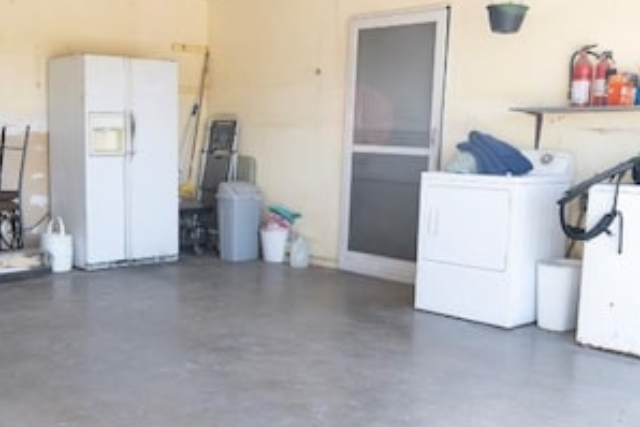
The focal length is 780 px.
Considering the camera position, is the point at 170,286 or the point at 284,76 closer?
the point at 170,286

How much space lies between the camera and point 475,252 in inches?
207

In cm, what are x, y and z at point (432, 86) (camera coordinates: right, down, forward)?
(86, -99, 628)

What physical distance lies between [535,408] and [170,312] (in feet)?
8.20

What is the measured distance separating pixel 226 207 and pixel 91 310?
2.27m

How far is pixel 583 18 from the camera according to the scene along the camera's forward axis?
18.1 ft

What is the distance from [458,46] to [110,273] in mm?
3371

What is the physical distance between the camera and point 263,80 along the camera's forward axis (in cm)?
763

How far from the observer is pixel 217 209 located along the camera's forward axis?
24.1 ft

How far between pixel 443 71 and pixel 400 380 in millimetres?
3002

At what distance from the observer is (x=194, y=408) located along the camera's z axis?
3.42m

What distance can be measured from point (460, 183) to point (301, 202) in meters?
2.36

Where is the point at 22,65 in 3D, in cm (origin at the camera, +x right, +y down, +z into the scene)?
(-270, -135, 679)

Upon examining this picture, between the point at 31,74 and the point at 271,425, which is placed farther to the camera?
the point at 31,74

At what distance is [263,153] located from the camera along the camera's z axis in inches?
302

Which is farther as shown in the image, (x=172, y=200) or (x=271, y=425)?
(x=172, y=200)

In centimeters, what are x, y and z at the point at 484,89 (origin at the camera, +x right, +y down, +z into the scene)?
(120, -92, 601)

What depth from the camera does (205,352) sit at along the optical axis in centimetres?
428

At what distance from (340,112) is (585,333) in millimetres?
3030

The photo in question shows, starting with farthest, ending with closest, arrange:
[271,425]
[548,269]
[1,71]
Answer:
[1,71]
[548,269]
[271,425]

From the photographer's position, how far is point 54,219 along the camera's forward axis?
22.6 feet

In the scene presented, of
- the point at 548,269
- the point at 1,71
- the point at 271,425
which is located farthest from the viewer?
the point at 1,71

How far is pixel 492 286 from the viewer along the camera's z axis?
204 inches
